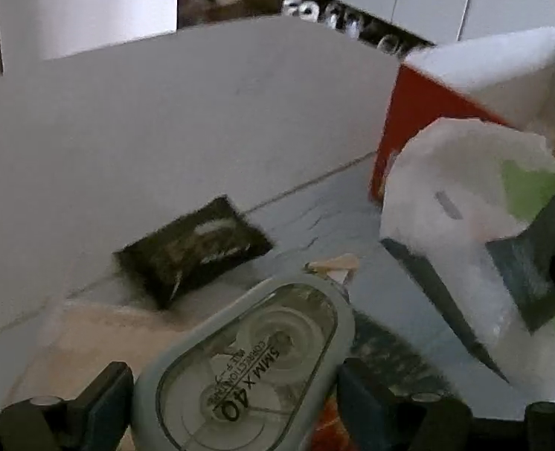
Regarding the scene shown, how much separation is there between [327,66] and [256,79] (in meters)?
0.09

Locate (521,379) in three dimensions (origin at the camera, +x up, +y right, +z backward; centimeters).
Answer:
(-6.0, 9.7, -20.0)

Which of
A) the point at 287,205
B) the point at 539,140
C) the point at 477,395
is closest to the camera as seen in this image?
the point at 539,140

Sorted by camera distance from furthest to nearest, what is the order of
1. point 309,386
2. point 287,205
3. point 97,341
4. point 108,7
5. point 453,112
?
point 108,7 → point 287,205 → point 453,112 → point 97,341 → point 309,386

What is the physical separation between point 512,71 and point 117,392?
1.424 ft

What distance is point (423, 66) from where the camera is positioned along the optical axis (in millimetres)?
351

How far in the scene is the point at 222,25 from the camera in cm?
61.6

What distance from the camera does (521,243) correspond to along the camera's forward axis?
0.18m

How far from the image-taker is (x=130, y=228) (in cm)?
35.0

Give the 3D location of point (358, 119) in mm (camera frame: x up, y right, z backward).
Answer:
(94, 72, -487)

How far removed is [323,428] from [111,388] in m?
0.15

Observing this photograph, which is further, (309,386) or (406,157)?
(406,157)

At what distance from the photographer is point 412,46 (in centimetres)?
237.5

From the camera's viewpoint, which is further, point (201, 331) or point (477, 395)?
point (477, 395)

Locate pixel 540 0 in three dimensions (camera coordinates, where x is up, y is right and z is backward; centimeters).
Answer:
(81.2, 96.0, -174.5)

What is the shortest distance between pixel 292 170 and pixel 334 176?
0.104ft

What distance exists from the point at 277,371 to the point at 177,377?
0.03 meters

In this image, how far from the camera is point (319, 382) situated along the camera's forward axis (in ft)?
0.48

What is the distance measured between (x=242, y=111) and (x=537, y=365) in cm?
34.1

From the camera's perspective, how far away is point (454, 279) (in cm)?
18.8

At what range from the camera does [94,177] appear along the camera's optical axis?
0.38 metres

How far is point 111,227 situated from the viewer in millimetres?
349

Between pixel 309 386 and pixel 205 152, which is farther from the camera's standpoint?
pixel 205 152
